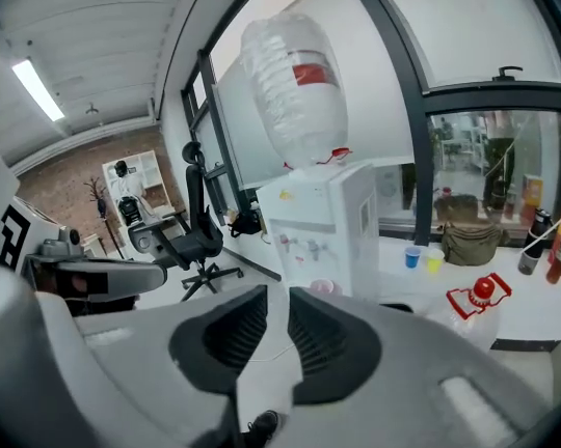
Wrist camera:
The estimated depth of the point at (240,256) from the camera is 172.3 cm.
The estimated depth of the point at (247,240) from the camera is 142.6 cm.
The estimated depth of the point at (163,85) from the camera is 151.1 cm.
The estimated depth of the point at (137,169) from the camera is 218.7 cm.
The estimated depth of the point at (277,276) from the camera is 129.3 cm.
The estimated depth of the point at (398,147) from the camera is 60.9 cm.
